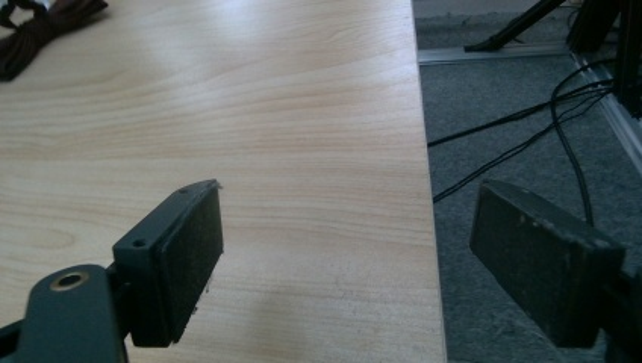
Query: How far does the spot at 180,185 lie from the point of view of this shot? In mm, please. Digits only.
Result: 154
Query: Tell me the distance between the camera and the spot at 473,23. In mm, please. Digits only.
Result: 1378
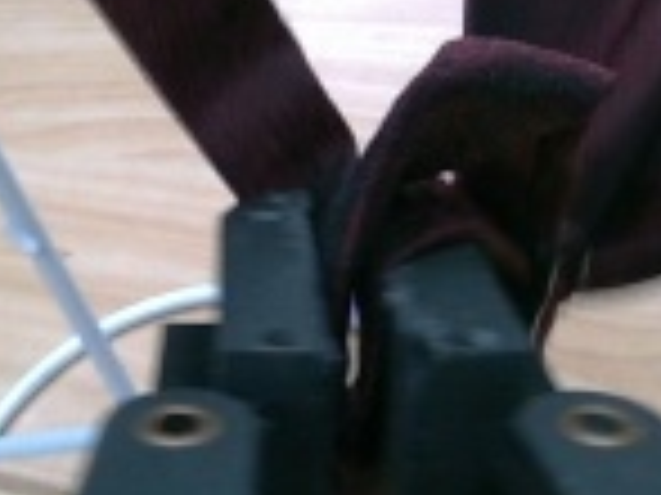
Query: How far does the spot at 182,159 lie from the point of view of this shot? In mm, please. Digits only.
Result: 334
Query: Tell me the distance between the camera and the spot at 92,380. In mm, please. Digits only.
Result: 275
